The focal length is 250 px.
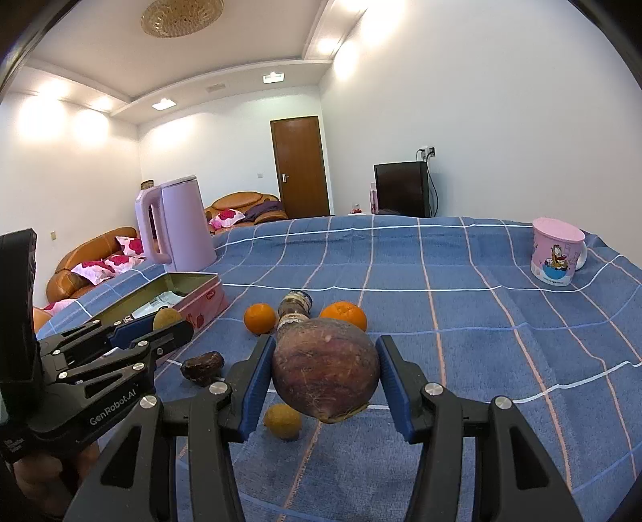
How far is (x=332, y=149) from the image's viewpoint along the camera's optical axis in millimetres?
3828

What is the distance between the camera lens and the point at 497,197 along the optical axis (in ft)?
3.381

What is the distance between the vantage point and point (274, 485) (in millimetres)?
107

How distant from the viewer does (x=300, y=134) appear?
12.944 feet

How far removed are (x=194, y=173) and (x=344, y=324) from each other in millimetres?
4673

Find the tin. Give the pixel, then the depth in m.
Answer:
(211,299), 0.301 m

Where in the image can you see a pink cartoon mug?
(556, 253)

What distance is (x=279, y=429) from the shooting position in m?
0.134

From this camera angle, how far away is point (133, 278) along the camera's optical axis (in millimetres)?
459

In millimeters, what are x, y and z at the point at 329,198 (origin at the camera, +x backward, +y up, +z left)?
(-4491, 1462, -104)

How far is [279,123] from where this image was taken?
378.3cm

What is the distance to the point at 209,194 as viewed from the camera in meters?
3.898

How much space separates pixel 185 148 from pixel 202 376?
186.32 inches

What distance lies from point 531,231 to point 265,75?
426.6 centimetres

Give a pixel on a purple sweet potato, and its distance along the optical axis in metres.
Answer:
(326, 374), 0.090 metres

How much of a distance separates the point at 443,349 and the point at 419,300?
3.79 inches

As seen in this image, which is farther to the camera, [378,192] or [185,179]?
[378,192]

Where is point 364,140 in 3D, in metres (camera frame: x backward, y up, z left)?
(-2.525, 1.574, -0.469)

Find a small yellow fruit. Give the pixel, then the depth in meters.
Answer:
[282, 421], 0.136 meters

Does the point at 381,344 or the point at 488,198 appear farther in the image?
the point at 488,198

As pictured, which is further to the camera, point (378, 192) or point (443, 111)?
point (378, 192)
